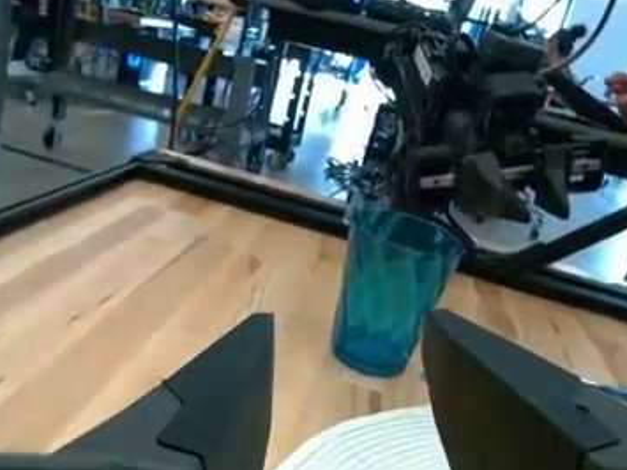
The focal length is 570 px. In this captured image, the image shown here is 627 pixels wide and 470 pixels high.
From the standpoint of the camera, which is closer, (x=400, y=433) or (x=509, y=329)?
(x=400, y=433)

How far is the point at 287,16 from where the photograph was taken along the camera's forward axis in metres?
0.976

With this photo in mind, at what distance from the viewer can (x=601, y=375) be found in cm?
55.0

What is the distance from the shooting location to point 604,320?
0.689m

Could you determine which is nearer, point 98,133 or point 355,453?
point 355,453

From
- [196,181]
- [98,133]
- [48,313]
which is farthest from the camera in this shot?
[98,133]

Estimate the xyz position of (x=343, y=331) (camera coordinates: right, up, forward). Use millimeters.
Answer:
(23, -76, 455)

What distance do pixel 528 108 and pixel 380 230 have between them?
185 millimetres

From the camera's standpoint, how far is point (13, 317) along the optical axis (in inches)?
15.79

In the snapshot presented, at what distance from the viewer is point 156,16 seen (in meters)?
2.935

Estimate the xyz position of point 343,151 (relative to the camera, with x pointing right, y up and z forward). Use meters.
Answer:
(0.226, 0.640, 4.396)

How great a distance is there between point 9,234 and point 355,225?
323 millimetres

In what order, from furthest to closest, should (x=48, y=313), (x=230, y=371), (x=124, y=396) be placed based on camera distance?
(x=48, y=313) → (x=124, y=396) → (x=230, y=371)

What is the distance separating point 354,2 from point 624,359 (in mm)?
690

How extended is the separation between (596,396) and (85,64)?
3667 mm

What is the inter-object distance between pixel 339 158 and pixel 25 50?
85.95 inches

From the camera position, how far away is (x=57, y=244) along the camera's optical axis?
0.524 metres

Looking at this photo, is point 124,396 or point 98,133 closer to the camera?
point 124,396

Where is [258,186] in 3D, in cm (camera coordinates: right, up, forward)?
(-7.7, 6.8, 79.9)

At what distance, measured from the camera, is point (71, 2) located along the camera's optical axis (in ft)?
9.844

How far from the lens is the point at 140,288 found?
0.486 metres

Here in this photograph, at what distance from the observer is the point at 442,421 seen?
0.095m

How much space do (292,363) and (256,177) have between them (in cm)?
49.3
